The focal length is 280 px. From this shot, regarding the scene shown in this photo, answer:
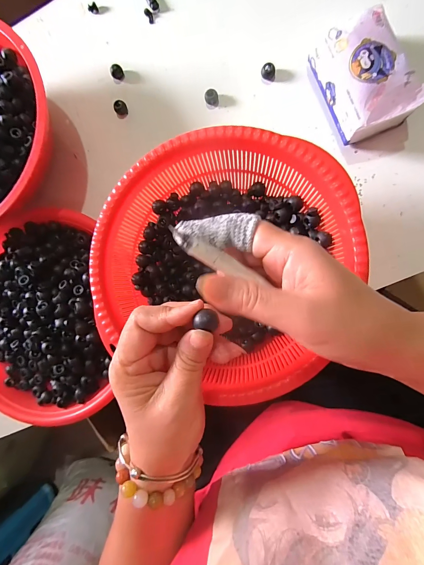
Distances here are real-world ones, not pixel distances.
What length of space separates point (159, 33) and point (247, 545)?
504 mm

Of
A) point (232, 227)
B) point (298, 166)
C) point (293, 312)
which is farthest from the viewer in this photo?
point (298, 166)

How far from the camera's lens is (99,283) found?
25.9 cm

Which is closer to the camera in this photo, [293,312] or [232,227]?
[293,312]

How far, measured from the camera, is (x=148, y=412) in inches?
6.65

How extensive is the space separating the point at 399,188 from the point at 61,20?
0.466m

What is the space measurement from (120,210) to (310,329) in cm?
20.5

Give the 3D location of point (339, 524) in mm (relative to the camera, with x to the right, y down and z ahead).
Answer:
(79, 150, 172)

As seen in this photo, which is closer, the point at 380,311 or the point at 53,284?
the point at 380,311

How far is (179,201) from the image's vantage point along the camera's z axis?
297 millimetres

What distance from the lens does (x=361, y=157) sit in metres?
0.302

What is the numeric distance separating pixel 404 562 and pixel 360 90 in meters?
0.351

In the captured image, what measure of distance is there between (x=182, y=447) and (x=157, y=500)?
4.7 centimetres

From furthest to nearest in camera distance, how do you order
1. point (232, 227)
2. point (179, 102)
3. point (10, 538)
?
point (10, 538), point (179, 102), point (232, 227)

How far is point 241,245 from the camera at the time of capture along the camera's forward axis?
17.0 centimetres

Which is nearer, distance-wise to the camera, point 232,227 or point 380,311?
point 380,311

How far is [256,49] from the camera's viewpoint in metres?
0.319

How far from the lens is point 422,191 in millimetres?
292

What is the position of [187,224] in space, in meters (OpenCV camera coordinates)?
(-0.016, -0.037, 0.175)

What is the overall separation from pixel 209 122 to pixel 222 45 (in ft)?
0.288

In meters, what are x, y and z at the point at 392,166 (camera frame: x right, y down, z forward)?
(0.194, -0.126, 0.298)

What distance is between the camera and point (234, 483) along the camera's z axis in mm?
235

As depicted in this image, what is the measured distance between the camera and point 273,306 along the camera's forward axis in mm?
142
